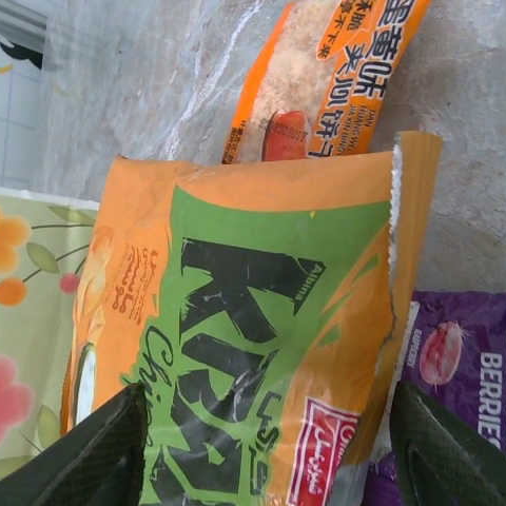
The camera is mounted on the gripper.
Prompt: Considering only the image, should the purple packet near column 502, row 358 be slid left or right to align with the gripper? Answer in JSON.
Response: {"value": "left"}

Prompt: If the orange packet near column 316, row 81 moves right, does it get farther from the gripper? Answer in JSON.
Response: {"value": true}

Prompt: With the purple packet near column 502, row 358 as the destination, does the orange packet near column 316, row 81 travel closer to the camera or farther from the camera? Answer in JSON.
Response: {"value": "closer"}

